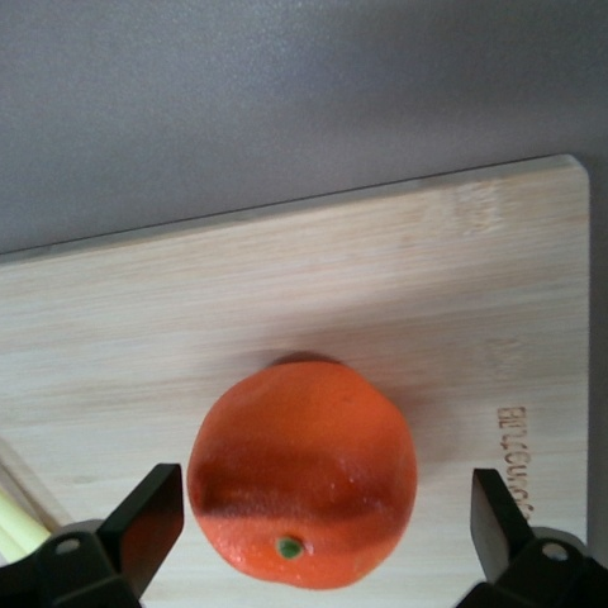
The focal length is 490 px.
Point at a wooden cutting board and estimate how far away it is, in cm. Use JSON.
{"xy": [456, 291], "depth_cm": 16.1}
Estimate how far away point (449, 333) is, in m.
0.168
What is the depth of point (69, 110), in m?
0.158
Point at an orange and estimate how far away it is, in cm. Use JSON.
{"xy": [303, 475], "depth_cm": 13.5}
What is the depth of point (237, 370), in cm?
18.6
